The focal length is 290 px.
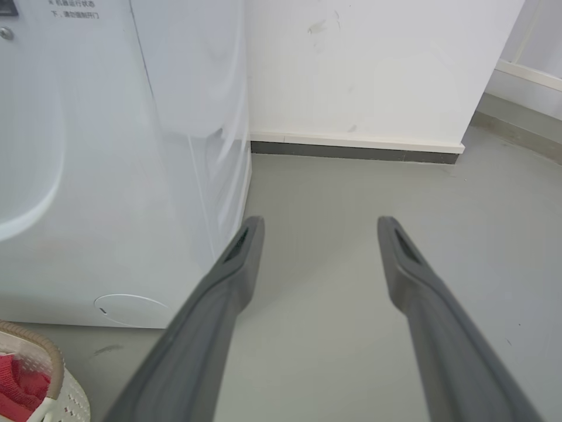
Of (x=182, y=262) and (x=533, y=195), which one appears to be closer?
(x=182, y=262)

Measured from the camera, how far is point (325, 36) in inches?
28.26

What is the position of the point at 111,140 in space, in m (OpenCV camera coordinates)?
(-0.140, -0.058, 0.257)

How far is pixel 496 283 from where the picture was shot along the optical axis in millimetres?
583

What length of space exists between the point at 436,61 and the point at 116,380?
3.206 ft

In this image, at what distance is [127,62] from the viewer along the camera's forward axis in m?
0.212

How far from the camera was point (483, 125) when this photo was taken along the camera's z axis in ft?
3.672

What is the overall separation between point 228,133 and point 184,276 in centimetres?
25.9

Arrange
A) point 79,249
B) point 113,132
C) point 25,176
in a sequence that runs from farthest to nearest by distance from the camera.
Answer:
point 79,249 > point 25,176 > point 113,132

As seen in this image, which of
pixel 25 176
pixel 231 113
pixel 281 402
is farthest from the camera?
pixel 231 113

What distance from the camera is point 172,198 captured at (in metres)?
0.300

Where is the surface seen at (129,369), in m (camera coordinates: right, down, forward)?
(-0.240, 0.252, 0.485)

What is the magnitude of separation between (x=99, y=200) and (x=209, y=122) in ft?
0.544

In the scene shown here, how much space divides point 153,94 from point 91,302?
35.2 cm

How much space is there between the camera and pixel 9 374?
0.396 metres

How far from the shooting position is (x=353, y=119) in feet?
2.782

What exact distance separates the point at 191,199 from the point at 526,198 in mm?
964

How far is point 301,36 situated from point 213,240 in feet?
1.915

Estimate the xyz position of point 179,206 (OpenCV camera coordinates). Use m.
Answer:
(-0.102, -0.005, 0.309)

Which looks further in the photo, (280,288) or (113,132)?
(280,288)

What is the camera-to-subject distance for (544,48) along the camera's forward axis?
3.346ft

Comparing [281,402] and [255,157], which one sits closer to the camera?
[281,402]

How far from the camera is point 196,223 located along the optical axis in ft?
1.197
